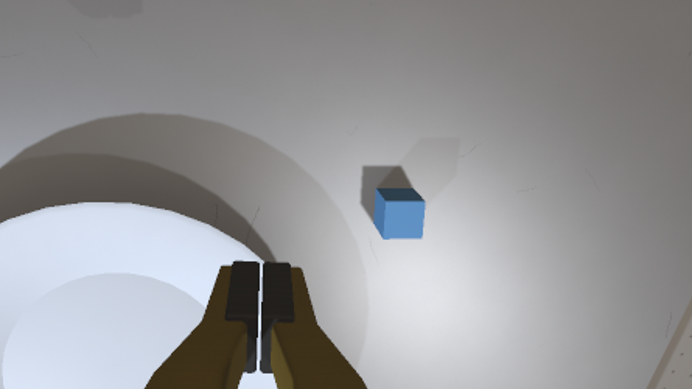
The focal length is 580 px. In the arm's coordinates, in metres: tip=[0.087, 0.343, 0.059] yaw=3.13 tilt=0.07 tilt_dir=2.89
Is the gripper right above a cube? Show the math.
Cube: pixel (398, 213)
Going straight down, the gripper lands at: (248, 169)
Gap right in the image ~ 0.064 m
Gap up in the image ~ -0.013 m
Image right, in the arm's axes = (cos(yaw), sin(yaw)) = (cos(3.13), sin(3.13)) = (-1.000, 0.012)
Image up, in the arm's axes = (-sin(yaw), cos(yaw)) = (-0.012, -1.000)
Move = gap right * image right + gap up * image up = 0.064 * (-1.000, 0.012) + (-0.013) * (-0.012, -1.000) = (-0.064, 0.014) m
New position = tip + move = (0.087, 0.343) + (-0.064, 0.014) = (0.023, 0.357) m
Distance to move = sqrt((-0.064)**2 + 0.014**2) = 0.066 m
Lined up (within 0.02 m)? 0.066 >= 0.02, so no
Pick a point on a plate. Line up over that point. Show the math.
Plate: pixel (52, 322)
Going straight down, the gripper lands at: (248, 169)
Gap right in the image ~ -0.088 m
Gap up in the image ~ -0.073 m
Image right, in the arm's axes = (cos(yaw), sin(yaw)) = (cos(3.13), sin(3.13)) = (-1.000, 0.012)
Image up, in the arm's axes = (-sin(yaw), cos(yaw)) = (-0.012, -1.000)
Move = gap right * image right + gap up * image up = -0.088 * (-1.000, 0.012) + (-0.073) * (-0.012, -1.000) = (0.089, 0.072) m
New position = tip + move = (0.087, 0.343) + (0.089, 0.072) = (0.176, 0.415) m
Distance to move = sqrt(0.089**2 + 0.072**2) = 0.114 m
Lined up before the move (within 0.02 m)? 0.114 >= 0.02, so no
